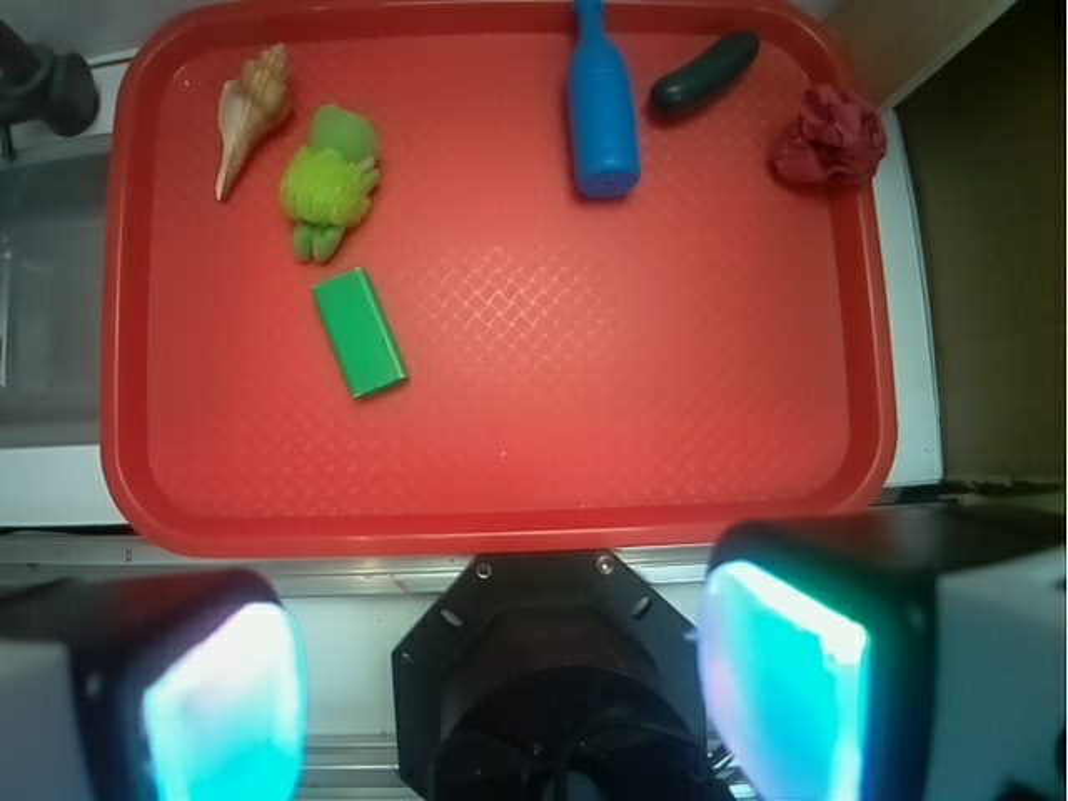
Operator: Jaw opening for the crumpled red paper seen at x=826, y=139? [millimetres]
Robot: 49 millimetres
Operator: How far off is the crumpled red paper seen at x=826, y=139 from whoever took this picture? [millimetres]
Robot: 264 millimetres
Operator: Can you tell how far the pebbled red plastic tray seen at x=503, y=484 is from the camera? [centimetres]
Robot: 29 centimetres
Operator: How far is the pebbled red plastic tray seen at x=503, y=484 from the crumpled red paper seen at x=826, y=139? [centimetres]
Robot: 24 centimetres
